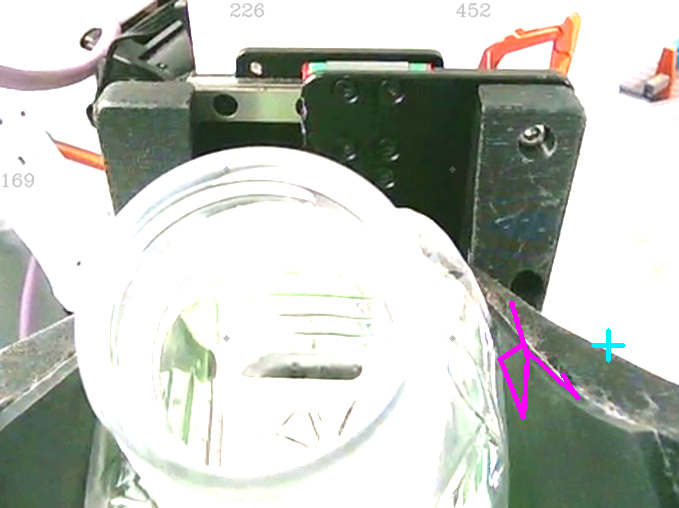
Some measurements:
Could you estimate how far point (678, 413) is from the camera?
2.8 inches

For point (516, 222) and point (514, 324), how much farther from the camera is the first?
1.7 inches

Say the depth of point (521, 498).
3.8 inches

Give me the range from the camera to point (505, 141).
5.7 inches

